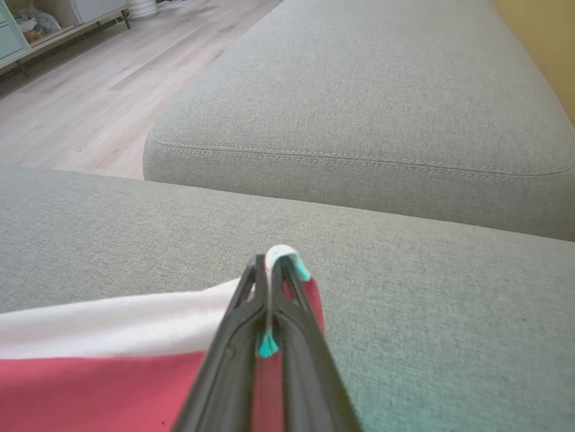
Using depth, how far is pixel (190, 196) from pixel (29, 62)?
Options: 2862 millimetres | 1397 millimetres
2862 millimetres
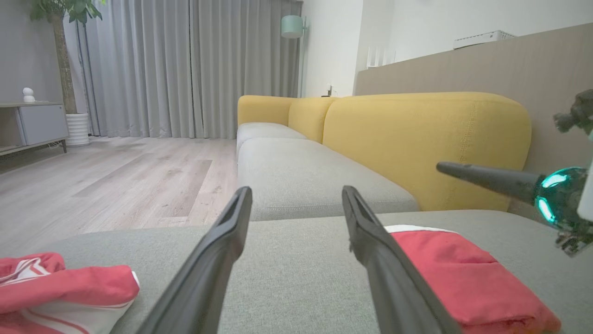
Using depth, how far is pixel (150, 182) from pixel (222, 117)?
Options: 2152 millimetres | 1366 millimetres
2152 millimetres
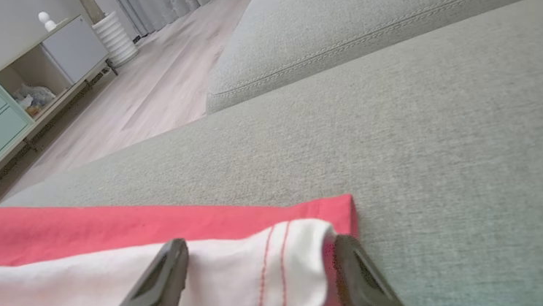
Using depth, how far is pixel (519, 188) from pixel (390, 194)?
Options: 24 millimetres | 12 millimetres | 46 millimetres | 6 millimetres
46 millimetres
